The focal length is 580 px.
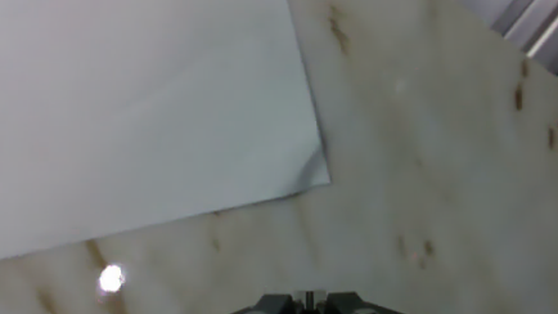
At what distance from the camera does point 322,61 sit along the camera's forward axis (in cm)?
35.6

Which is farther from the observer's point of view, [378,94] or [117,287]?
[117,287]

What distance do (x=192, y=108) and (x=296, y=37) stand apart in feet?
0.263

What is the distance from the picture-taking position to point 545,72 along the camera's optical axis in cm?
33.4

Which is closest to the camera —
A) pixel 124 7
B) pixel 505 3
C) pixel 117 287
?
pixel 505 3

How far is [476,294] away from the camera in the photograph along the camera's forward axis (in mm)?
358

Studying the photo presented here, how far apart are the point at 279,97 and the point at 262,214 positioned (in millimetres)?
76

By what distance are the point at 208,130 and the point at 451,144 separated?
15.3 centimetres

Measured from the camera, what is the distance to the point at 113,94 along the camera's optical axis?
0.382m

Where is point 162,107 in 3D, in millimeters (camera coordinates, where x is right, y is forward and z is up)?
(-74, 377, 32)

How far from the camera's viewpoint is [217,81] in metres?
0.369

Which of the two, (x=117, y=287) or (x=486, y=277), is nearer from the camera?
(x=486, y=277)

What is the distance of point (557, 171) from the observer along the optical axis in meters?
0.340

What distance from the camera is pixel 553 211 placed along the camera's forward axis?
1.127 feet

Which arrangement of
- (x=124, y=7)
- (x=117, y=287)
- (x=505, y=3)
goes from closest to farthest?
(x=505, y=3) < (x=124, y=7) < (x=117, y=287)

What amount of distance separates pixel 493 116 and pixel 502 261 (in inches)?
3.55

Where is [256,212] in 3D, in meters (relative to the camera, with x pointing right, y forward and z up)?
(-0.014, 0.376, -0.036)

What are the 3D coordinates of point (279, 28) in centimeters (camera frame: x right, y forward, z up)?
(0.0, 35.8, 7.9)

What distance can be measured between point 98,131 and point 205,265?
0.364 feet

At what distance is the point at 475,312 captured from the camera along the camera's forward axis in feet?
1.179

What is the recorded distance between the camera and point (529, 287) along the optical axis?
35.2cm

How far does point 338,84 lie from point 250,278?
138 millimetres

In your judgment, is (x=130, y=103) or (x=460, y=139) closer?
(x=460, y=139)
